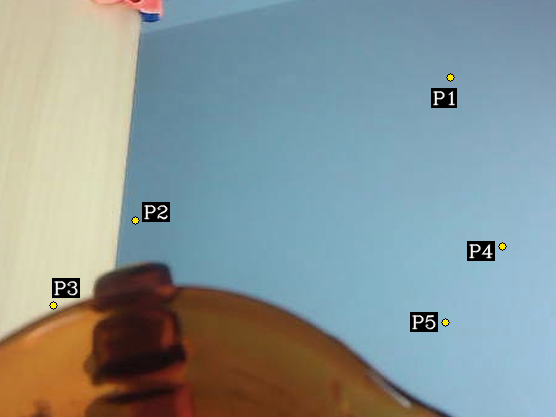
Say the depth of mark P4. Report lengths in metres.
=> Roughly 1.66 m
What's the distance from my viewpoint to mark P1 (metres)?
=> Roughly 1.97 m
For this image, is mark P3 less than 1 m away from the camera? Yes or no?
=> Yes
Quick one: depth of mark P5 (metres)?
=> Roughly 1.59 m
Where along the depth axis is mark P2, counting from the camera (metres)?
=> Roughly 1.97 m
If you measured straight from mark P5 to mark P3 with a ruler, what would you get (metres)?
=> Roughly 1.31 m
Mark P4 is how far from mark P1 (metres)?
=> Roughly 0.65 m
